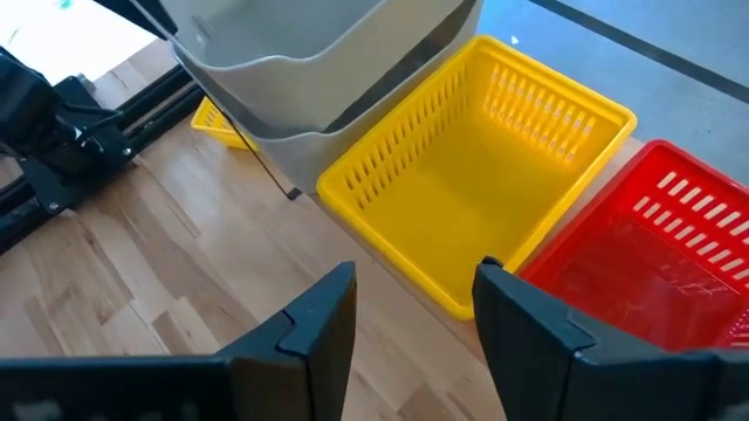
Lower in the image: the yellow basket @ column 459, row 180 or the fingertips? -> the fingertips
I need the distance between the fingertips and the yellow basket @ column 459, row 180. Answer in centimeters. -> 18.3 centimetres
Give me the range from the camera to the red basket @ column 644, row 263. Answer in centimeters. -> 24.6 centimetres
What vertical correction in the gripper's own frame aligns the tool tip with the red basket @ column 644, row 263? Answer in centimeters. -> 6.3 centimetres down
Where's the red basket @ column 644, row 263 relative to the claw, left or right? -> right
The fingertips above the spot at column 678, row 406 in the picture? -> yes
